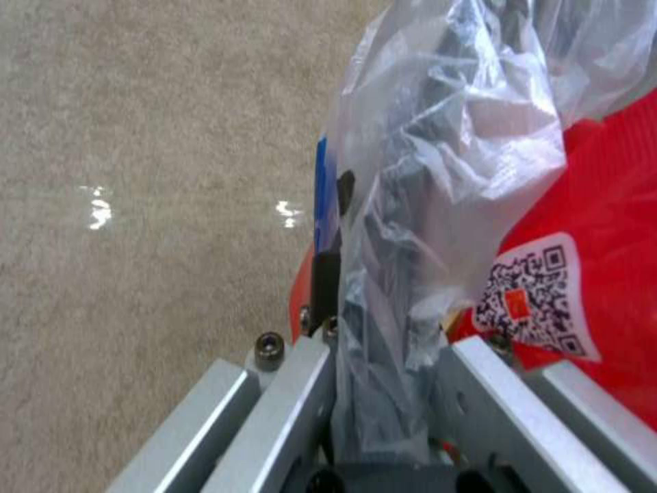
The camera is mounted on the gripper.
Comparing how far the spot at (606, 235) and the spot at (515, 318) are from the camera, the nearer is the spot at (606, 235).
Comparing how far the spot at (477, 400) and the spot at (37, 139) are from the camera, the nearer is the spot at (477, 400).
Measured in 3D, the distance from the spot at (504, 93) to the spot at (477, 400) is 0.059 m.
Relative to the camera, the spot at (504, 93) sits at a depth of 0.087 m.
The vector from the spot at (37, 139) to the spot at (515, 318) has a length of 0.506 m.
